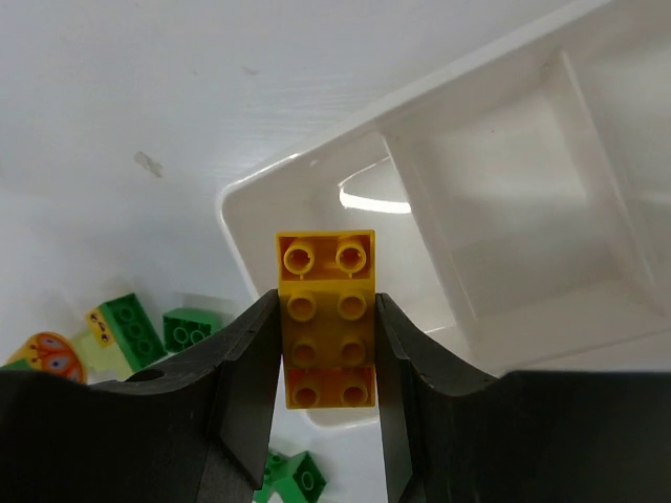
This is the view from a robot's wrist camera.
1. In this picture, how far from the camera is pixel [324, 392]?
140 mm, roughly.
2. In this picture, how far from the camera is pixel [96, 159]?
349 mm, roughly.
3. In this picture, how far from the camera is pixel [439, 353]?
89 mm, roughly.
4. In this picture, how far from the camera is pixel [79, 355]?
368 mm, roughly.
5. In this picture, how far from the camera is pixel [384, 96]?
267 mm, roughly.
